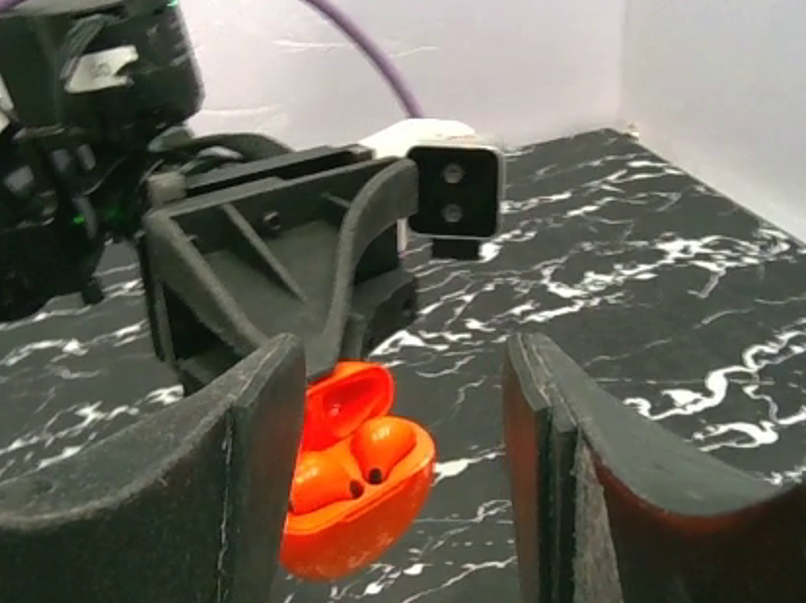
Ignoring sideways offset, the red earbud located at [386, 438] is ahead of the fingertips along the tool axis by 0.8 centimetres.
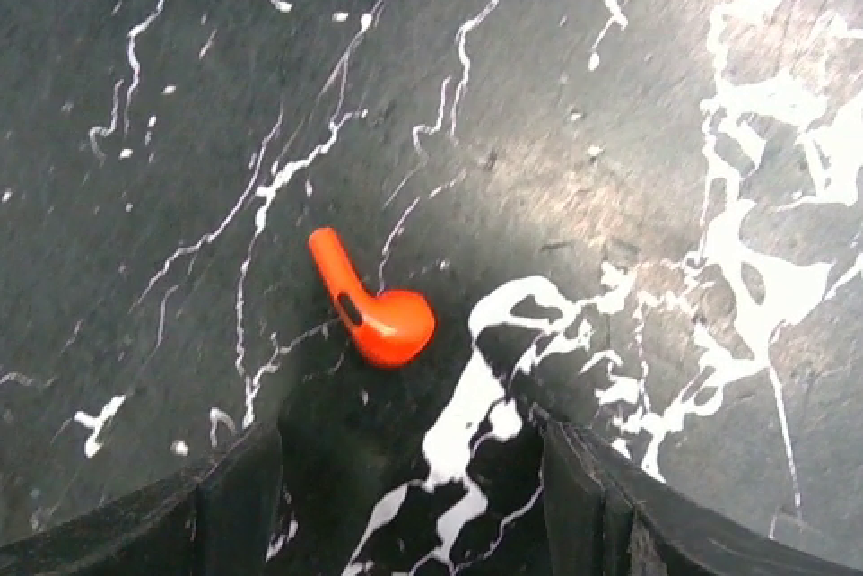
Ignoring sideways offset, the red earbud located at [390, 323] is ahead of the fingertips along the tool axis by 1.3 centimetres.
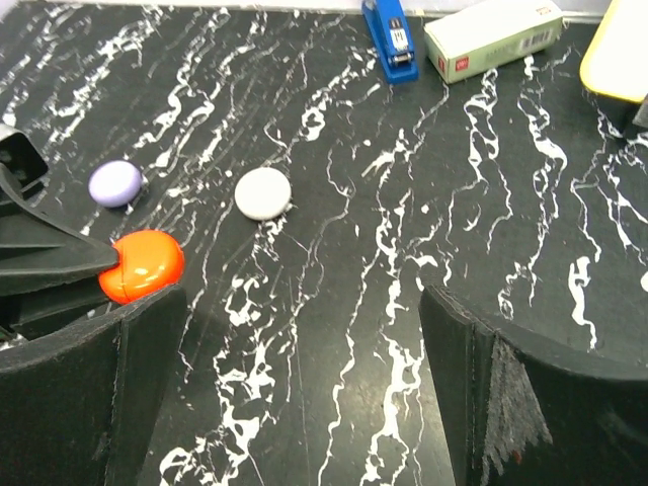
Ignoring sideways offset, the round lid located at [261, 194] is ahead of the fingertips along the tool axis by 17.1 centimetres.
